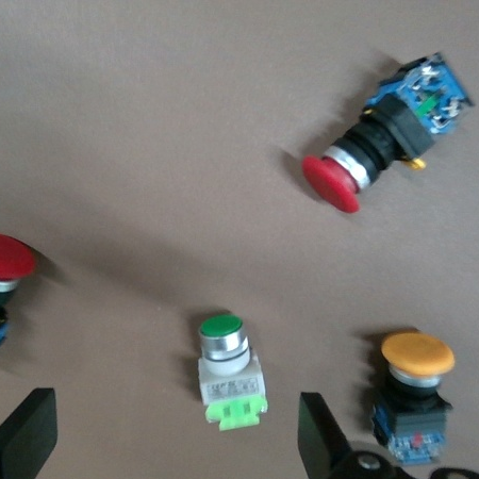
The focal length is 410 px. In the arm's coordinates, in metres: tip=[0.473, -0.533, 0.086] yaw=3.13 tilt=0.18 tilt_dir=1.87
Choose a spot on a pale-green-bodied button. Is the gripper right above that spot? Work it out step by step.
Pale-green-bodied button: at (231, 373)
Going straight down, the gripper lands at: (179, 323)
Gap right in the image ≈ 0.029 m
Gap up in the image ≈ -0.021 m
Image right, in the arm's axes = (cos(yaw), sin(yaw)) = (cos(3.13), sin(3.13)) = (-1.000, 0.012)
Image up, in the arm's axes = (-sin(yaw), cos(yaw)) = (-0.012, -1.000)
Move = gap right * image right + gap up * image up = 0.029 * (-1.000, 0.012) + (-0.021) * (-0.012, -1.000) = (-0.029, 0.021) m
New position = tip + move = (0.473, -0.533) + (-0.029, 0.021) = (0.444, -0.512) m
Length of the move = sqrt((-0.029)^2 + 0.021^2) = 0.036 m
Lined up (within 0.02 m)? 0.036 >= 0.02, so no
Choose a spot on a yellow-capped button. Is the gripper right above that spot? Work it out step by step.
Yellow-capped button: at (414, 384)
Going straight down, the gripper lands at: (179, 323)
Gap right in the image ≈ 0.135 m
Gap up in the image ≈ -0.031 m
Image right, in the arm's axes = (cos(yaw), sin(yaw)) = (cos(3.13), sin(3.13)) = (-1.000, 0.012)
Image up, in the arm's axes = (-sin(yaw), cos(yaw)) = (-0.012, -1.000)
Move = gap right * image right + gap up * image up = 0.135 * (-1.000, 0.012) + (-0.031) * (-0.012, -1.000) = (-0.135, 0.033) m
New position = tip + move = (0.473, -0.533) + (-0.135, 0.033) = (0.338, -0.500) m
Length of the move = sqrt((-0.135)^2 + 0.033^2) = 0.139 m
Lined up (within 0.02 m)? 0.139 >= 0.02, so no
